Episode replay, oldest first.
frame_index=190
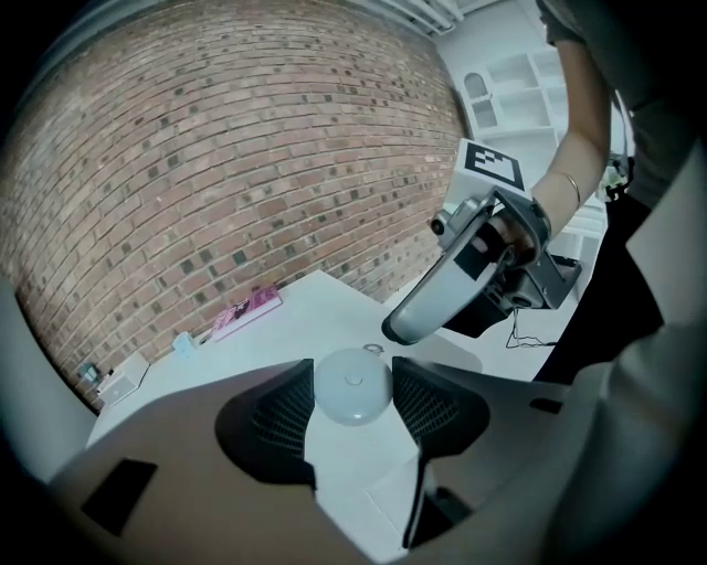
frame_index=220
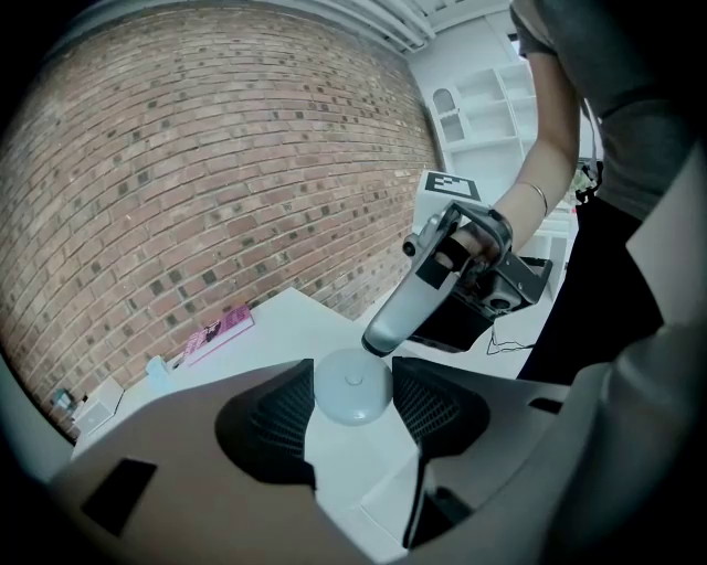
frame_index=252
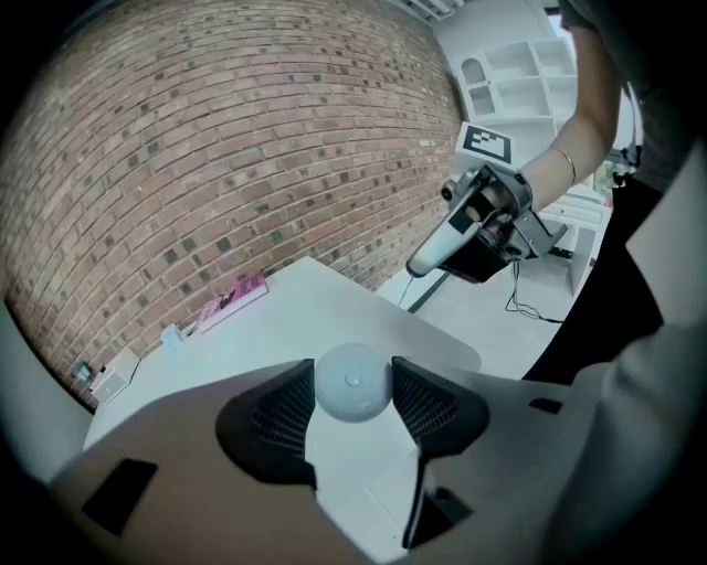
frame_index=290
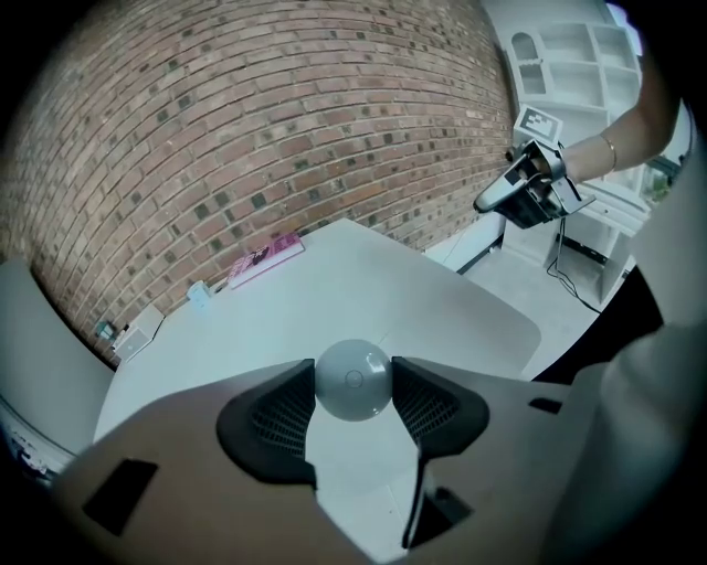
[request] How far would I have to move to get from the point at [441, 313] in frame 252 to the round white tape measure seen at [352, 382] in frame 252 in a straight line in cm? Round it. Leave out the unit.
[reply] 127
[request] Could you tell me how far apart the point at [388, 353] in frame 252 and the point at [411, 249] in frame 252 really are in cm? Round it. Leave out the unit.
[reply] 96
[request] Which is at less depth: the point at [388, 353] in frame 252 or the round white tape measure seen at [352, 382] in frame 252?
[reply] round white tape measure seen at [352, 382] in frame 252
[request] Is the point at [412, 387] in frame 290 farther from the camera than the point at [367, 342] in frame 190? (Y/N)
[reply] N
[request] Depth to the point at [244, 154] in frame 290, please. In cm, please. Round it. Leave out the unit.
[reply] 38
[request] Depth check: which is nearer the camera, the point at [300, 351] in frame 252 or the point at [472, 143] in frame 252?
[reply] point at [472, 143] in frame 252
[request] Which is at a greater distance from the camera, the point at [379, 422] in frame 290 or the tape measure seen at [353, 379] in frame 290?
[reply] point at [379, 422] in frame 290
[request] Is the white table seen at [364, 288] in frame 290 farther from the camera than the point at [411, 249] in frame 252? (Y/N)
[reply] N
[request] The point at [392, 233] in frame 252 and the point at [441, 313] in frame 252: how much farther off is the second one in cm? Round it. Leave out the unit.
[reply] 25
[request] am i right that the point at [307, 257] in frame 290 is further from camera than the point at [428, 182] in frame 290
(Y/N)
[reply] N
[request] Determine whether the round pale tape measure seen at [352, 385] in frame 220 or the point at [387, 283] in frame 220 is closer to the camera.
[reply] round pale tape measure seen at [352, 385] in frame 220
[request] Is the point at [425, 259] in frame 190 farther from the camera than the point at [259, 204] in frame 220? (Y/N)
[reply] Y
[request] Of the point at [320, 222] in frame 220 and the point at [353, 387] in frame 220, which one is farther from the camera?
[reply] point at [320, 222] in frame 220
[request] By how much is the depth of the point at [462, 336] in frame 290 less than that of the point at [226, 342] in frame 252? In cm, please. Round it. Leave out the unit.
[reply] 15
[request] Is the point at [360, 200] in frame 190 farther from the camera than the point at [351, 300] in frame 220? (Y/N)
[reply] N
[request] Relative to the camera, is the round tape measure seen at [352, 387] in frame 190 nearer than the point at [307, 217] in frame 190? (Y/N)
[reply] Y
